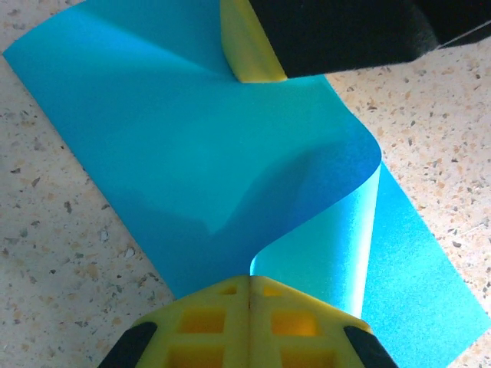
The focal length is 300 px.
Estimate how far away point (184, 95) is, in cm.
11.3
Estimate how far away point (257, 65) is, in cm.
8.9
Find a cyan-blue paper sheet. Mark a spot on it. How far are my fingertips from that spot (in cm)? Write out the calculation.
Where the fingertips would meet: pixel (249, 293), depth ~ 9.3 cm
Cyan-blue paper sheet: pixel (232, 178), depth ~ 11.4 cm
Ahead = object depth - fingertip depth = 11.4 - 9.3 = 2.1 cm
Right of the fingertips ~ -0.6 cm
Down from the fingertips ~ -3.6 cm
Straight-line distance = sqrt(ahead**2 + right**2 + down**2) = sqrt(2.1**2 + (-0.6)**2 + (-3.6)**2) = 4.2 cm
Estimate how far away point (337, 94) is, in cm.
12.2
